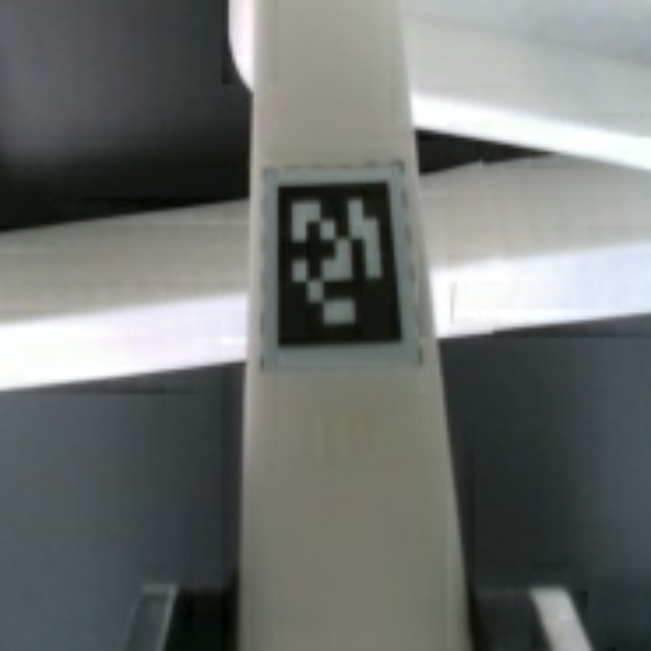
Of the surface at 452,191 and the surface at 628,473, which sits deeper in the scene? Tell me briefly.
It's the surface at 628,473.
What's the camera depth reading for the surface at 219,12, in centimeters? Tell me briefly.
Around 18.8 cm.
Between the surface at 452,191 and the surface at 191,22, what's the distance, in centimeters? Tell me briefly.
10.0 cm or so.
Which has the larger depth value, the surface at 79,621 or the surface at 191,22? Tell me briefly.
The surface at 79,621 is more distant.
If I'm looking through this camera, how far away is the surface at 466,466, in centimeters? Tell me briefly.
29.8 cm or so.
